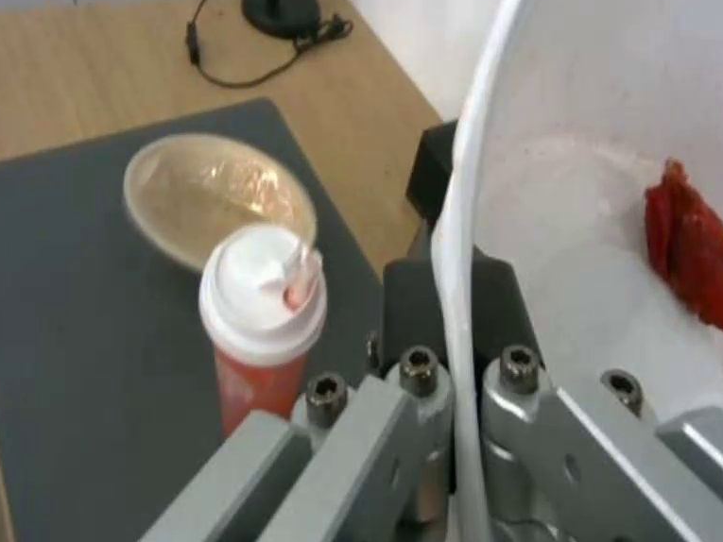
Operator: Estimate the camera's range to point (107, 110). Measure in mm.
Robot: 662 mm
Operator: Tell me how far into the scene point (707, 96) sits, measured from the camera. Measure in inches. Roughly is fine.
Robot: 7 in
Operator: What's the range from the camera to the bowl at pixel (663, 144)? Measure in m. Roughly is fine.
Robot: 0.19 m
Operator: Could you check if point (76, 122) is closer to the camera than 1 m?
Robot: yes
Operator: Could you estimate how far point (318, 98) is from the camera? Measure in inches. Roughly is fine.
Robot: 31 in
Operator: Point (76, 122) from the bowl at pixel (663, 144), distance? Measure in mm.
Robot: 693 mm
